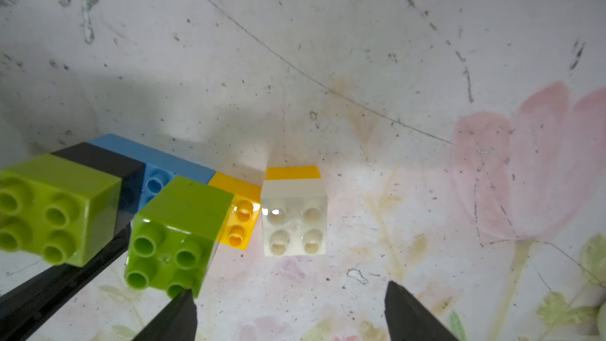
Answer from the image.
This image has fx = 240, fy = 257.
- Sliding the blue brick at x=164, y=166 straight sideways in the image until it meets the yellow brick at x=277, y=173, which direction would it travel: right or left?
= right
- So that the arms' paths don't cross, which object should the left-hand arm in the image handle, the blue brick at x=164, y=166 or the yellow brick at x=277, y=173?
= the blue brick
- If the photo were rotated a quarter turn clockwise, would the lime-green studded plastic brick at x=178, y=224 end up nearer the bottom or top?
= top
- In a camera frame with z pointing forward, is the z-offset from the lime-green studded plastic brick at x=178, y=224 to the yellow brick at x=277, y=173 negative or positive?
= positive
